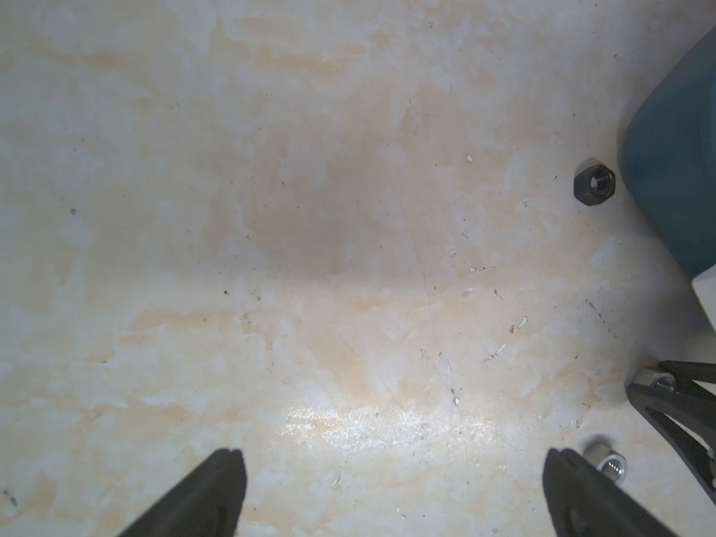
Exceeds 6.1 centimeters in width: the black nut seen at (594,182)? True or false? false
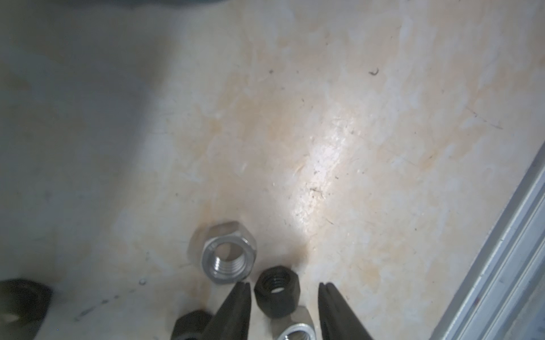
Exceeds 1 centimeter in width: the silver nut seen at (230,249)? True or false? true
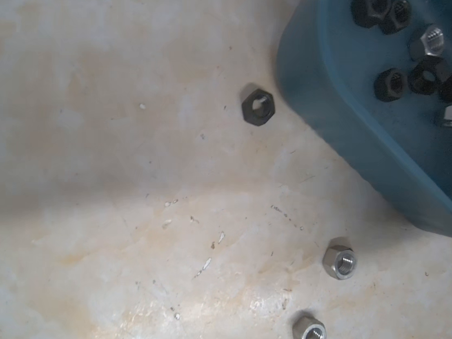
Exceeds 4 centimeters in width: the small silvery hexagonal steel nut seen at (338,257)? True or false? false
